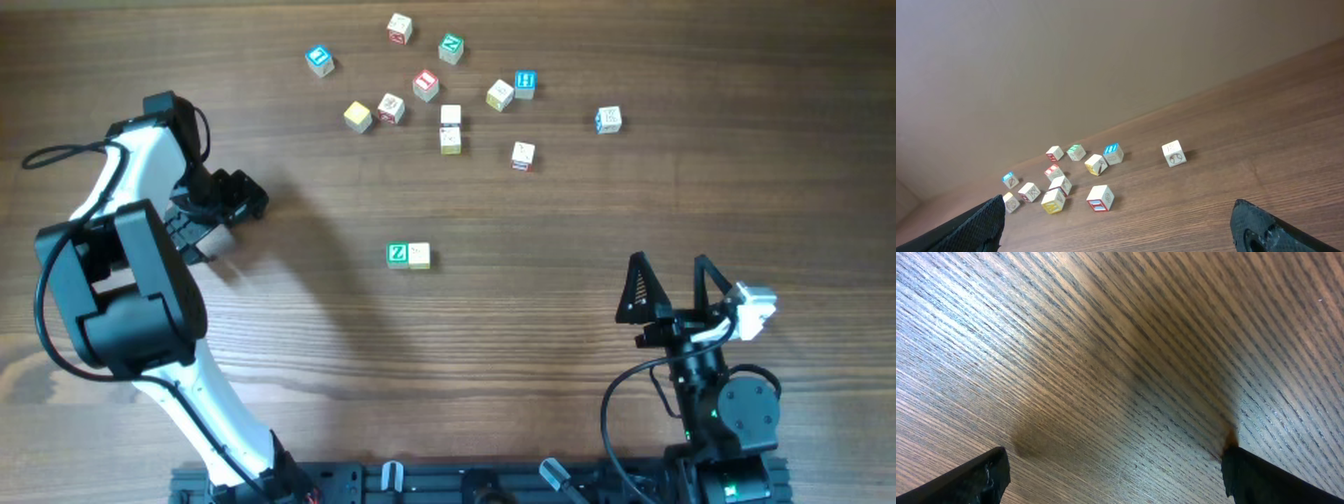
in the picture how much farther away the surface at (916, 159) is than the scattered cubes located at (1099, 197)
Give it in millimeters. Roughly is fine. ~431 mm
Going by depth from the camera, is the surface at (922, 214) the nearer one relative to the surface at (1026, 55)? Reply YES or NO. NO
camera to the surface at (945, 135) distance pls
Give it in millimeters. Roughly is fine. ~739 mm
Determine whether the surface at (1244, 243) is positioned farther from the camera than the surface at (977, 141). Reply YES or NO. NO
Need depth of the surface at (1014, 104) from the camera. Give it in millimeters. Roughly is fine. ~663 mm
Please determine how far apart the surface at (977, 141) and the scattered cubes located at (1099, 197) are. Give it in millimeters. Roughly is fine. ~562 mm
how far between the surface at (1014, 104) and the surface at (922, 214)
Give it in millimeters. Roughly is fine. ~514 mm
